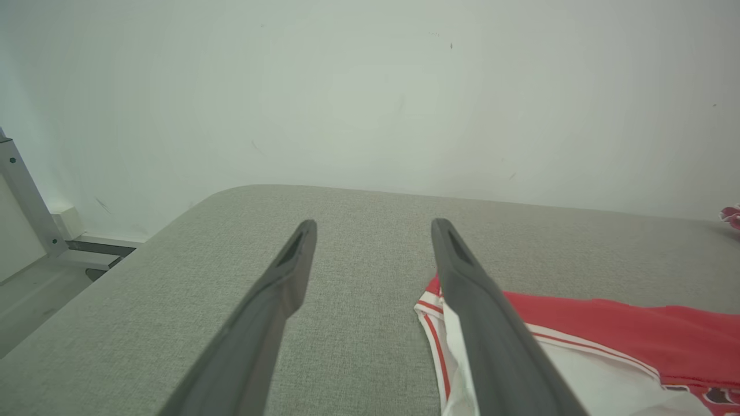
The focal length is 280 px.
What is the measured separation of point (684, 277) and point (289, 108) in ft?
2.233

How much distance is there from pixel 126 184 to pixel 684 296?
1.068 meters

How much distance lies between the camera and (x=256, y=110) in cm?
59.9

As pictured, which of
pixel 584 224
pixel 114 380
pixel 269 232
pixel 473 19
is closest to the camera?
pixel 114 380

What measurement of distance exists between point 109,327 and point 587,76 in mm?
807

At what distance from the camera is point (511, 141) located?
0.595 meters

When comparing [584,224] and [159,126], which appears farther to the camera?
[159,126]

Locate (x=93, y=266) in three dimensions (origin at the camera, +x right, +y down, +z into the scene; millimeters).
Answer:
(-736, 125, 717)

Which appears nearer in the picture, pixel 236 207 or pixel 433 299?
pixel 433 299

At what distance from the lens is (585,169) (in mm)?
610

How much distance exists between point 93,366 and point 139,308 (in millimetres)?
58

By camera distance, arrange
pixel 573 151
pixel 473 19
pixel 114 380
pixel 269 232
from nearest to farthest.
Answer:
pixel 114 380
pixel 269 232
pixel 473 19
pixel 573 151

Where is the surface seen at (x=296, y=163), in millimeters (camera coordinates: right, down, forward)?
(-169, -129, 646)

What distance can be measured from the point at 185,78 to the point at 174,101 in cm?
6.1

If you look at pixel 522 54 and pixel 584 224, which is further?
pixel 522 54

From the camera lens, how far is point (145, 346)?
0.220 meters

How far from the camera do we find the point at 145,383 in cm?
19.5

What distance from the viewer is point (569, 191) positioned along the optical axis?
63.6 centimetres

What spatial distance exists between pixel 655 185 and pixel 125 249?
53.82 inches

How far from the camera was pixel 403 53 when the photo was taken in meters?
0.535

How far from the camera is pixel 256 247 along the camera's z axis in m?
0.333

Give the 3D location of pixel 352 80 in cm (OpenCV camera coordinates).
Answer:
(-3.6, -28.0, 56.1)

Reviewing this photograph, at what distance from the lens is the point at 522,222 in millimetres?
404
